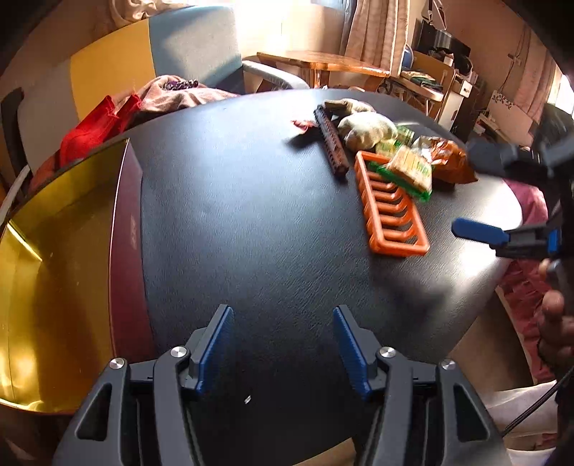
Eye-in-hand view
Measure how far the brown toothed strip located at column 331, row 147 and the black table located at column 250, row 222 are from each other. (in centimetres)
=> 14.2 centimeters
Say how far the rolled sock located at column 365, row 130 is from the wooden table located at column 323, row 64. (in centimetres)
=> 71.9 centimeters
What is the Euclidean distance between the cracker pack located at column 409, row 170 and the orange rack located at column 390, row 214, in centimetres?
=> 5.0 centimeters
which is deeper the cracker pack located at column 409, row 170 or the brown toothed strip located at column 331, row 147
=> the brown toothed strip
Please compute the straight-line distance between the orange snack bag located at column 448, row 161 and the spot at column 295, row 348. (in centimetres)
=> 30.5 centimeters
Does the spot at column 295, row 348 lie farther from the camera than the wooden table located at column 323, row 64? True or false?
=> false
